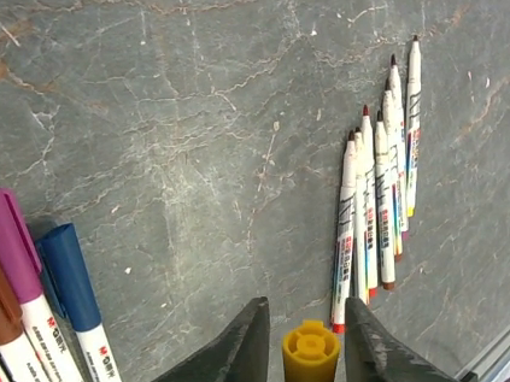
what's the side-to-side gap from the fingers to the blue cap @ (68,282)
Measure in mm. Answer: left: 87
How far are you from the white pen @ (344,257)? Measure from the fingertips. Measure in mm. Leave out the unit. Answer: 164
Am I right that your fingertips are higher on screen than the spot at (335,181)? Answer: no
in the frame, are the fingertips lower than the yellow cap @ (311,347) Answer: no
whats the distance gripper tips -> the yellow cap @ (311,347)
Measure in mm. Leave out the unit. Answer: 46
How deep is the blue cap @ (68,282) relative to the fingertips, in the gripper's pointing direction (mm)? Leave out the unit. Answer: 20
